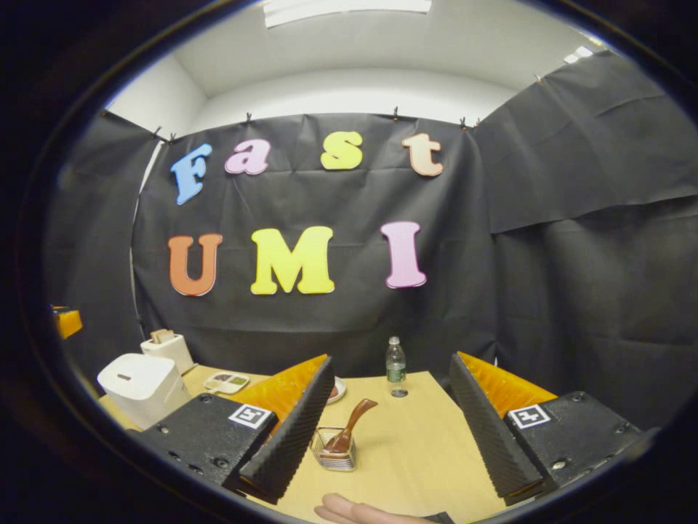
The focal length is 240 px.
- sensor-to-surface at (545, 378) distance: 53.4 cm
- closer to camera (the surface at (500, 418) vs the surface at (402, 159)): the surface at (500, 418)
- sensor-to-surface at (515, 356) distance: 72.1 cm
